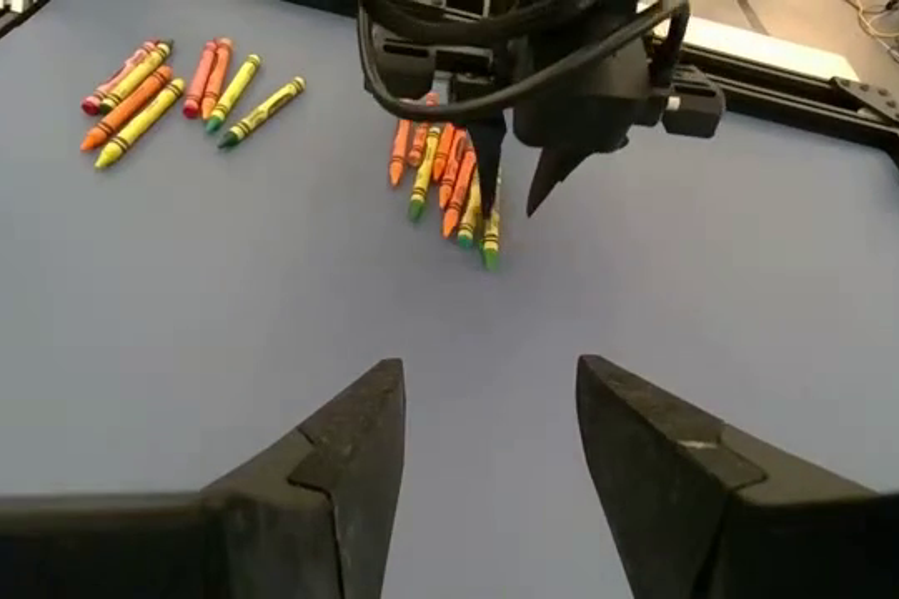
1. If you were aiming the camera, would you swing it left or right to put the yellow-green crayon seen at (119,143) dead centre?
Left
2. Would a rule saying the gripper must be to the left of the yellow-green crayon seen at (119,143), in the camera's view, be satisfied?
No
